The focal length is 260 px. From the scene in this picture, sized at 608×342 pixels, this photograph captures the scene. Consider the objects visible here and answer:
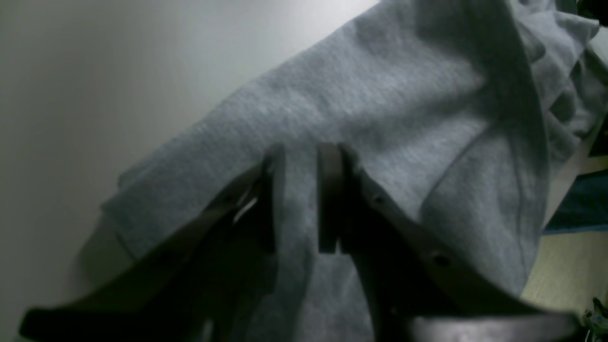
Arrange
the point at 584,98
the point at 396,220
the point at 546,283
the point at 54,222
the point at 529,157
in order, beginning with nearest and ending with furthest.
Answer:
the point at 396,220 < the point at 54,222 < the point at 529,157 < the point at 584,98 < the point at 546,283

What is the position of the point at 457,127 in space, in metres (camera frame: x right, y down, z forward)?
(0.091, -0.028, 0.158)

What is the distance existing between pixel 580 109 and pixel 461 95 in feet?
0.513

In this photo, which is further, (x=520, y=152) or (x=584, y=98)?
(x=584, y=98)

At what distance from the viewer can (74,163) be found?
0.397 ft

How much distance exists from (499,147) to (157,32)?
0.213 metres

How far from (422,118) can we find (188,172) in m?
0.128

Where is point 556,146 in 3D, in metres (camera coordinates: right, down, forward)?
(0.189, -0.021, 0.194)

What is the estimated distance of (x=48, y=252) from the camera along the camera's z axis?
4.46 inches

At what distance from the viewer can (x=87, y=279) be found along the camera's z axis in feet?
0.379

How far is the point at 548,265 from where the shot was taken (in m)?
1.357

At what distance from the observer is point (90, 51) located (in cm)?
13.0

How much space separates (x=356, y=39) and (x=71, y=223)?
0.574ft

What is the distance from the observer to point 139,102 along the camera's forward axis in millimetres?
133

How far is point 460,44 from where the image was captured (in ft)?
0.516

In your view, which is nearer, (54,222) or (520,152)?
(54,222)

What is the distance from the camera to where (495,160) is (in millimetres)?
159

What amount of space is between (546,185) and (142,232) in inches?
8.88

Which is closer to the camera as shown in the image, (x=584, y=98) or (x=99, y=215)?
(x=99, y=215)

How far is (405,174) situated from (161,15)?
16.1cm

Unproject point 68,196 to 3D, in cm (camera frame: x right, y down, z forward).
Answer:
(-11.2, 1.1, 11.8)

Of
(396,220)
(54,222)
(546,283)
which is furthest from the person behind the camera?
(546,283)

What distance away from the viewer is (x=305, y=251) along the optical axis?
0.389 ft
